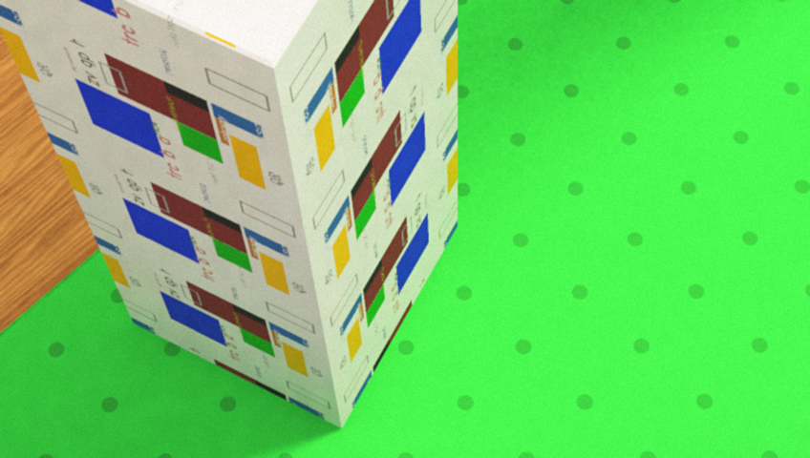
Prompt: Which is more close to camera, pixel <155, 410> or pixel <172, 213>?
Response: Pixel <172, 213>.

Prompt: Which is more close to camera, pixel <159, 142> or pixel <500, 163>?
Response: Pixel <159, 142>.

Prompt: Which is more close to camera, pixel <399, 125> or pixel <399, 323>?
Response: Pixel <399, 125>.

Prompt: Could you estimate how far pixel <131, 155> is from the camera? A rough figure will do.
Response: Around 398mm.

Prompt: Please compute the straight-line distance between pixel <155, 410> and pixel <159, 142>. A rough figure will do.
Response: Around 153mm.

